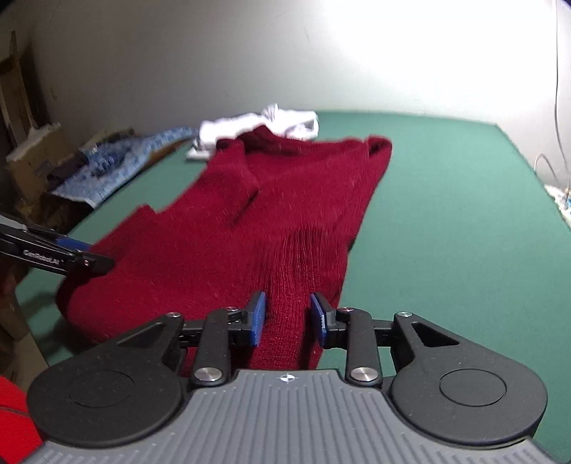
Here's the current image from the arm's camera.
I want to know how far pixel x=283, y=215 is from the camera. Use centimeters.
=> ~26 cm
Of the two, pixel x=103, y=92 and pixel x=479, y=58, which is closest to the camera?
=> pixel x=479, y=58
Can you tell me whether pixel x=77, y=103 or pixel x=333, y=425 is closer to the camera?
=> pixel x=333, y=425
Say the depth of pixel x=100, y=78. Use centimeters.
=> ~88 cm
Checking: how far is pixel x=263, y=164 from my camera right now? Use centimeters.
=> ~40 cm
